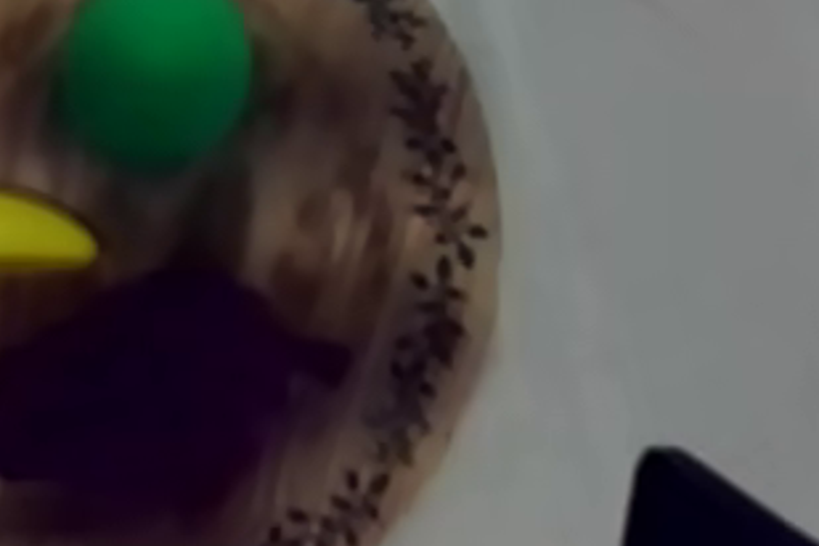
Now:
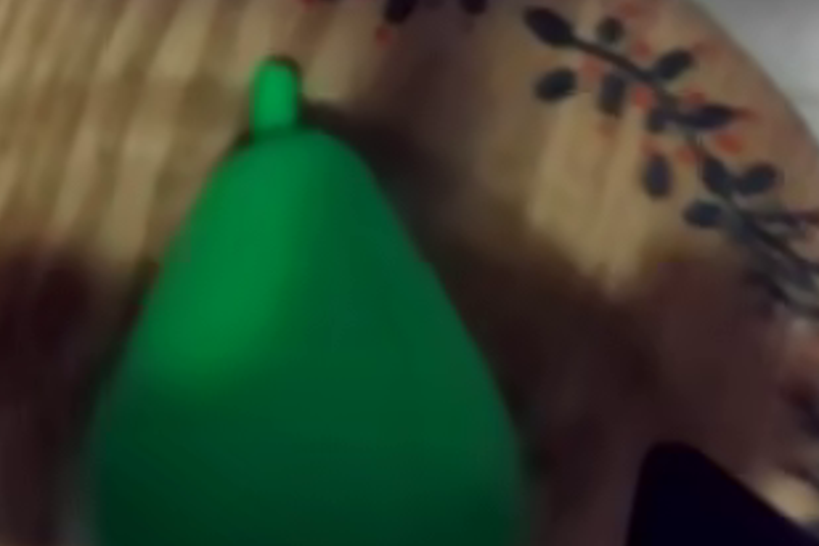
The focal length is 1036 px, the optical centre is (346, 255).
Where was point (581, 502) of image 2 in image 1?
[286, 123]
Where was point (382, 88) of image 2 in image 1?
out of view
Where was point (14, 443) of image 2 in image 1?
[8, 88]
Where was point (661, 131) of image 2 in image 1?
out of view
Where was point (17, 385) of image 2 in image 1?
[13, 60]
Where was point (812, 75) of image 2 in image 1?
out of view
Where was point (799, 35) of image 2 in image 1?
out of view
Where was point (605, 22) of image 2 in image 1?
out of view
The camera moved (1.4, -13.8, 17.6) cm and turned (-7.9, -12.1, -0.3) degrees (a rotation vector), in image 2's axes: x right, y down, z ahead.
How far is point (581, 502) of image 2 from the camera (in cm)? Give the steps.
Same point in image 1: (286, 123)
Lens distortion: too large to triangulate
Depth ≈ 17.2 cm
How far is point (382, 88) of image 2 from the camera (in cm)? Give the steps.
Same point in image 1: out of view, so can't triangulate
Depth ≈ 16.6 cm
